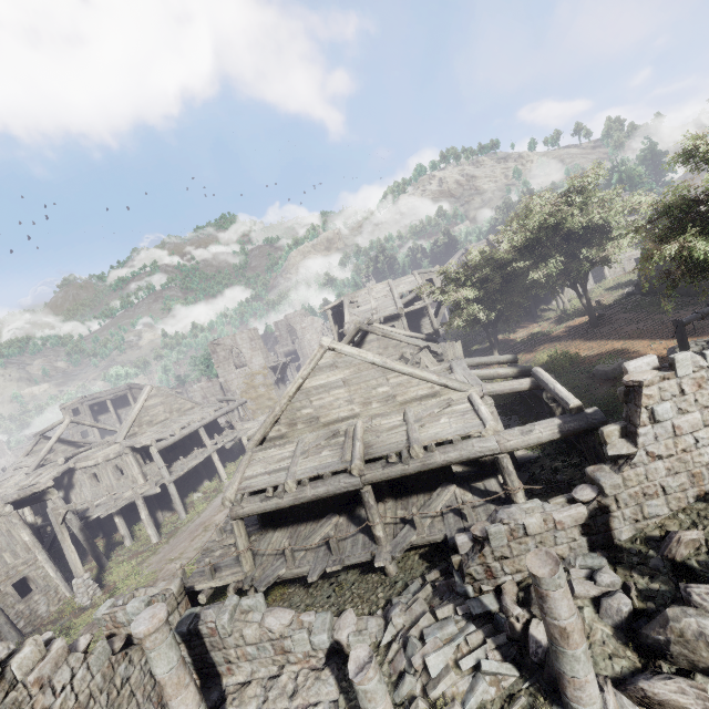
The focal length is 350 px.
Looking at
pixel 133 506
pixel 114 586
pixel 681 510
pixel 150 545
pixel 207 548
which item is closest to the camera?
pixel 681 510

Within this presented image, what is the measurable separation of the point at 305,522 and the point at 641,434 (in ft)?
35.8

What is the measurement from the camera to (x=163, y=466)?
23.0 m

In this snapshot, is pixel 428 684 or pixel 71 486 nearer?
pixel 428 684

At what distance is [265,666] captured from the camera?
9.24m

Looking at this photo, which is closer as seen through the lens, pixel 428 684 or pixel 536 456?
pixel 428 684

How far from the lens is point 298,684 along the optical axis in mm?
8594

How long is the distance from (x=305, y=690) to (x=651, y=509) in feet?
29.6

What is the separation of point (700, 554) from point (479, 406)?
223 inches

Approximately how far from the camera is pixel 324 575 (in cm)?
1249

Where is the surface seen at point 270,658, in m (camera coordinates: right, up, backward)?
(-2.17, -7.89, -9.20)

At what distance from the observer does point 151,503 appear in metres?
23.5

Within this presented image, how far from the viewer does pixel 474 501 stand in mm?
10508

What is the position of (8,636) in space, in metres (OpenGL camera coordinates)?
(-14.63, -11.91, -14.98)

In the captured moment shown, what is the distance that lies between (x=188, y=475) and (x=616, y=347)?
28796mm

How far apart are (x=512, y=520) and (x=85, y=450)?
104 feet

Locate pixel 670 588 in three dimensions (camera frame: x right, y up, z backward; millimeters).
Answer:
(6022, -4461, -6750)

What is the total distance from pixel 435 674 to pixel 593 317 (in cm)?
1963

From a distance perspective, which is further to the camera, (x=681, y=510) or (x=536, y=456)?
(x=536, y=456)

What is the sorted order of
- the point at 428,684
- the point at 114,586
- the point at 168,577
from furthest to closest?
1. the point at 114,586
2. the point at 168,577
3. the point at 428,684

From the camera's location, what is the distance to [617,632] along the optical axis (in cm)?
648

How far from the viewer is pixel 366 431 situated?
12375 millimetres

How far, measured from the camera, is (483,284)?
2220cm
